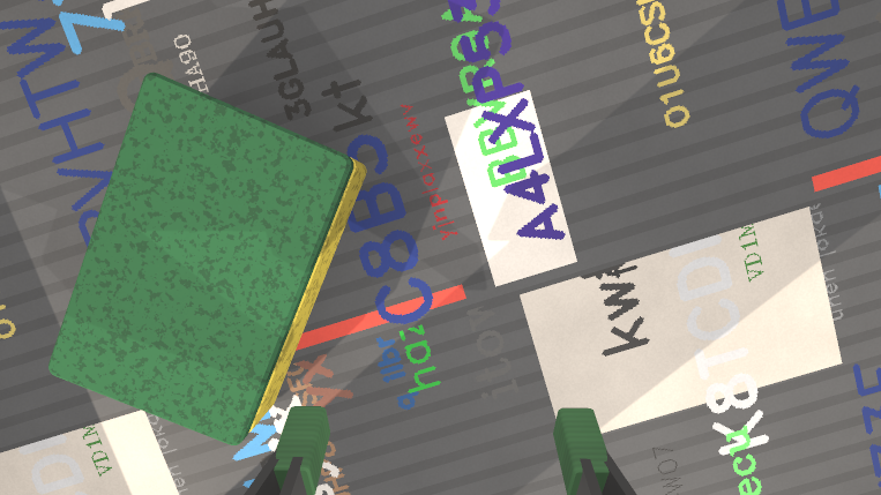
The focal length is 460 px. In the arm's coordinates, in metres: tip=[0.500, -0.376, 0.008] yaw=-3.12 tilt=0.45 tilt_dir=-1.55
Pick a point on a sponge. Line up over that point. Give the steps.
Sponge: pixel (203, 261)
Going straight down, the gripper lands at: (442, 372)
Offset right in the picture ≈ -0.067 m
Offset up in the picture ≈ 0.042 m
Picture right, in the arm's axes = (cos(yaw), sin(yaw)) = (cos(-3.12), sin(-3.12)) = (-1.000, -0.022)
Picture up, in the arm's axes = (-sin(yaw), cos(yaw)) = (0.022, -1.000)
Move = offset right × picture right + offset up × picture up = -0.067 × (-1.000, -0.022) + 0.042 × (0.022, -1.000) = (0.068, -0.041) m
Target = tip + move = (0.500, -0.376) + (0.068, -0.041) = (0.568, -0.417) m
Length of the move = √(0.068² + (-0.041)²) = 0.079 m
Lined up before the move (within 0.02 m)? 0.079 ≥ 0.02, so no
